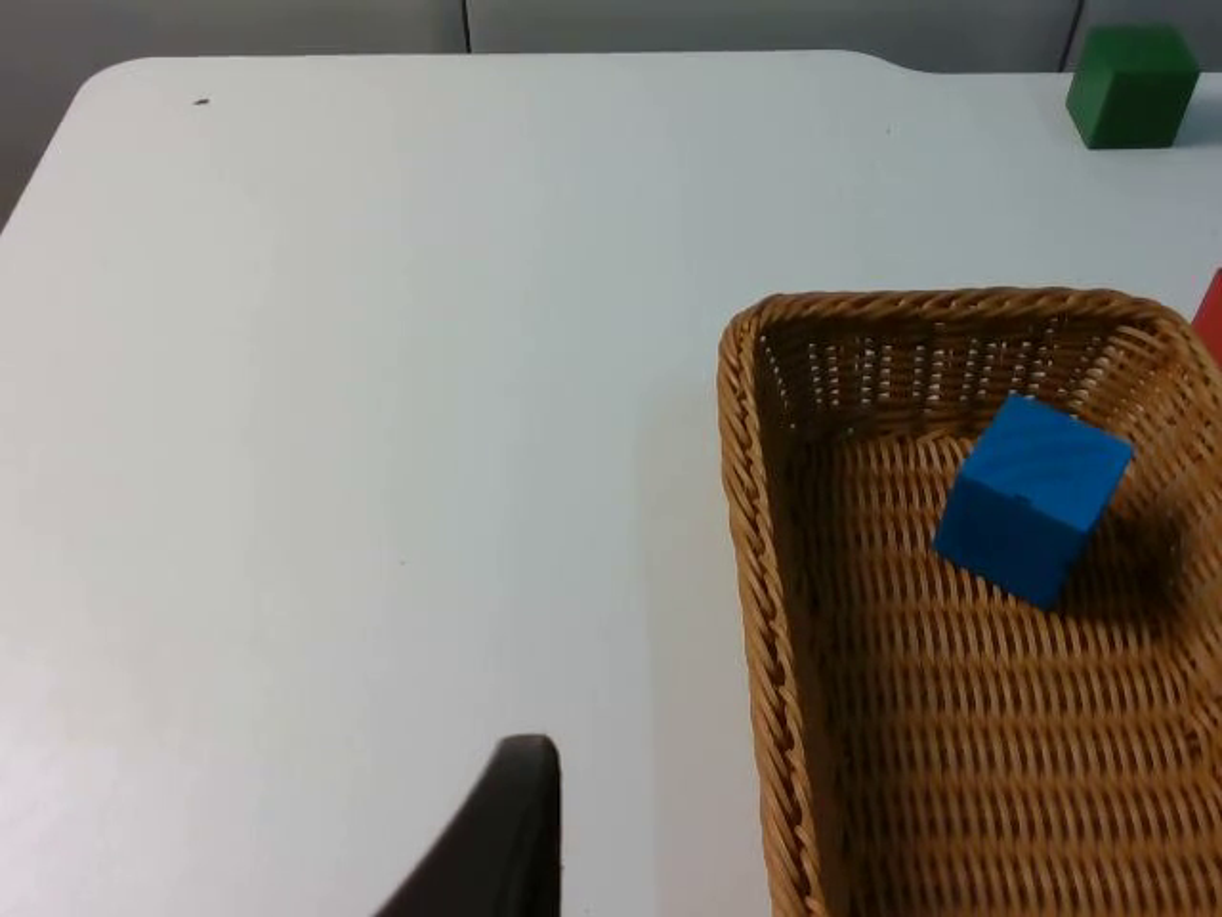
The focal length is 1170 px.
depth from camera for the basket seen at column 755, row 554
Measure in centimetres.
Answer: Approximately 41.5 cm.
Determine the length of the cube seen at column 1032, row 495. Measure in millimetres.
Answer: Approximately 72 mm.
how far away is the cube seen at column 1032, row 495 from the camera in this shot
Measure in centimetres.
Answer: Approximately 43.0 cm.
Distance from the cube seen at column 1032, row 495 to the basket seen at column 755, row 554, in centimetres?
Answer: Approximately 10.6 cm.
